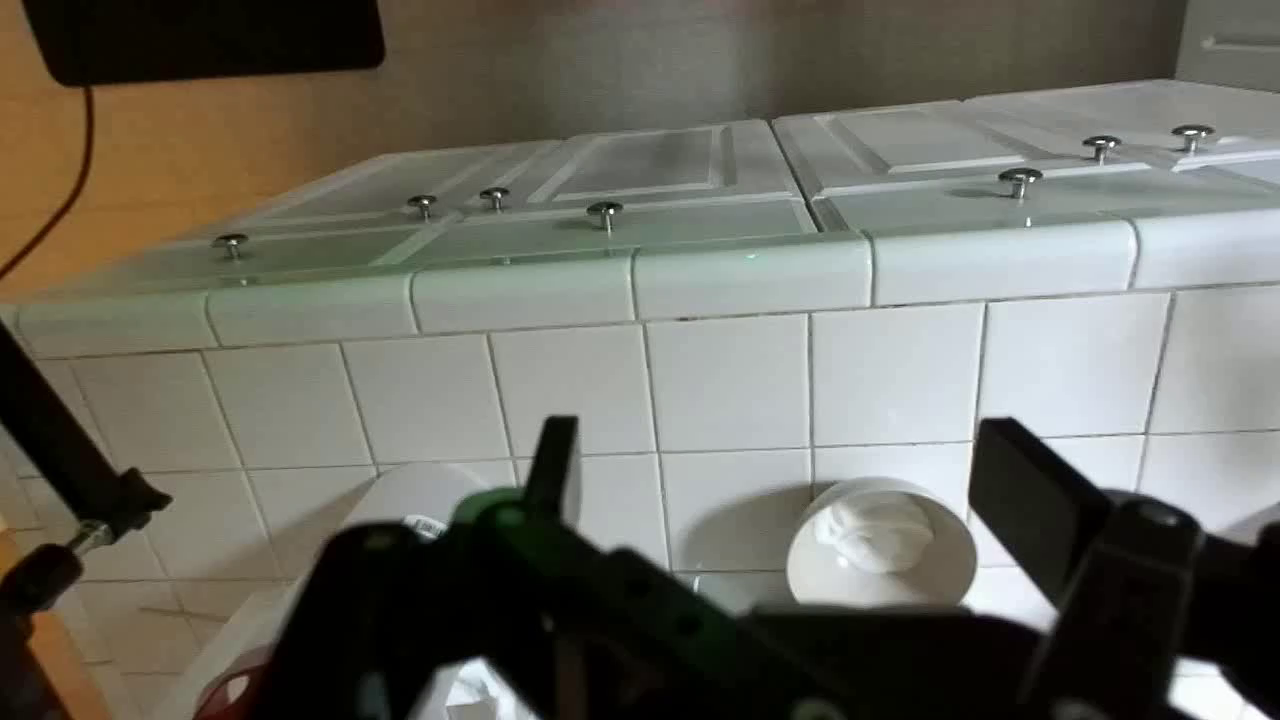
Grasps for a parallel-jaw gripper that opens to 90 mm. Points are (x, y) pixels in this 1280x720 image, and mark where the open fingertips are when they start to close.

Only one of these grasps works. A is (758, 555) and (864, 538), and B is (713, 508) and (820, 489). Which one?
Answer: A

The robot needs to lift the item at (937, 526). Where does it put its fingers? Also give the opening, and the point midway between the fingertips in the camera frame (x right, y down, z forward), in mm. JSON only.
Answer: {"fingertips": [[892, 500], [910, 460]], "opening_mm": 35, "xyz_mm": [181, 83, 513]}

